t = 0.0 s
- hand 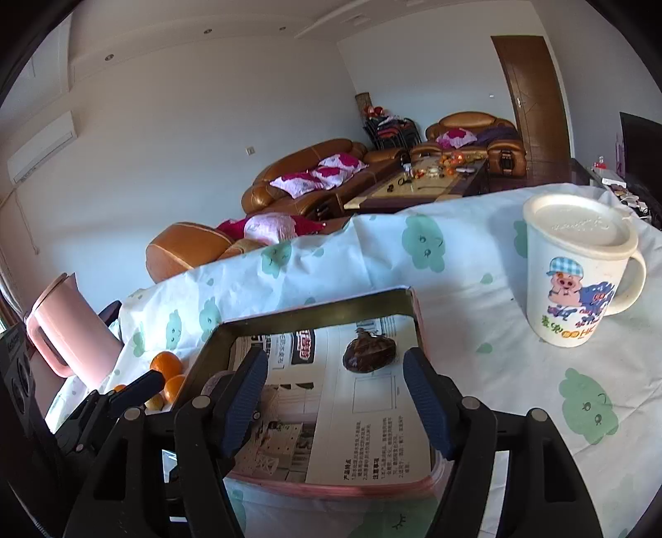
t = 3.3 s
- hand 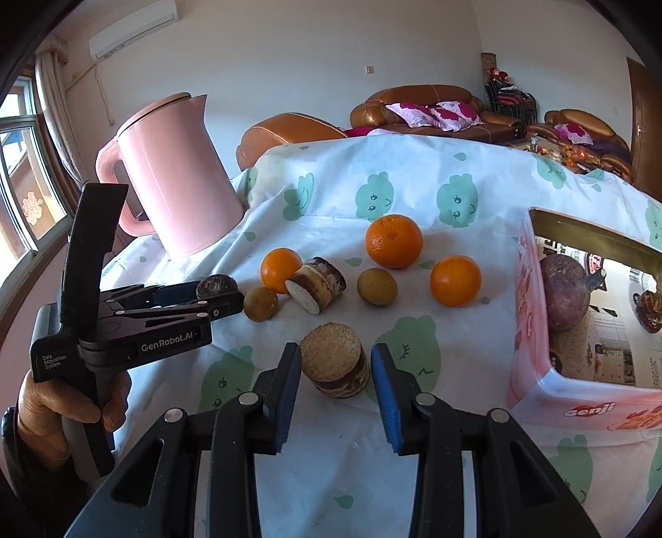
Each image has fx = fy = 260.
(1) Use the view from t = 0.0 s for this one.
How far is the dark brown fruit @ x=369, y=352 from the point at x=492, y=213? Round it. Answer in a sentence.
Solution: They're about 0.20m apart.
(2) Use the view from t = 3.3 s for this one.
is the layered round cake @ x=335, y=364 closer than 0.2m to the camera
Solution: yes
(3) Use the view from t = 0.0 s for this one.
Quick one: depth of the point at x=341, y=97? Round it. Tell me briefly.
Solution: About 3.40m.
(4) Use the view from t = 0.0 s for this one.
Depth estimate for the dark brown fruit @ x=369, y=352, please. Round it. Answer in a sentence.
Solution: I'd say 0.19m.
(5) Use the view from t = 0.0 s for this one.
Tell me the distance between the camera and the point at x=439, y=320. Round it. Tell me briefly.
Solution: 0.21m from the camera.
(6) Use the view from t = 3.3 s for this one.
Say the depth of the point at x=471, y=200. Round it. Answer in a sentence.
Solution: It's 0.22m away.
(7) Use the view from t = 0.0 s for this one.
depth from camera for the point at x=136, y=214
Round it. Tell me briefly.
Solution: Maybe 1.76m.
